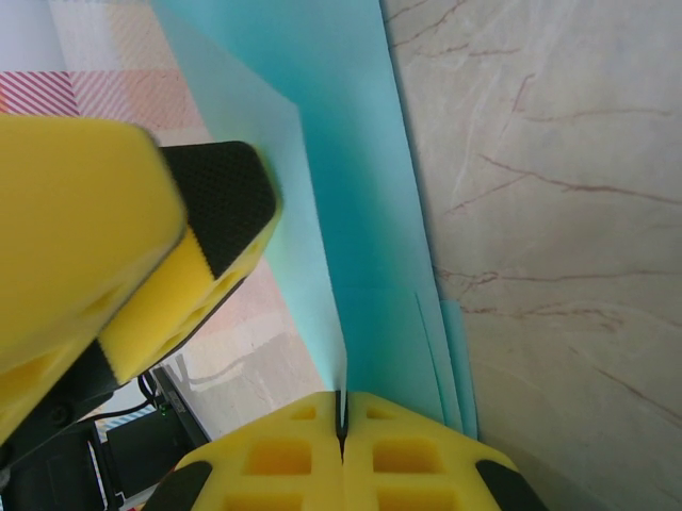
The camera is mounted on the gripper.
The estimated depth of the surface at 459,441 from the camera is 2.6 inches.
The distance from the camera to the surface at 336,139 is 3.4 inches.
The camera is separated from the surface at 545,461 by 2.6 inches.
Along the camera's viewing axis, the surface at 269,372 is 6.6 inches out.
Of the surface at 249,325 and the surface at 445,246, the more remote from the camera is the surface at 249,325.
The surface at 423,216 sits 3.0 inches from the camera.
Measured in 3D, the distance from the surface at 545,461 to the surface at 249,325 is 5.0 inches.
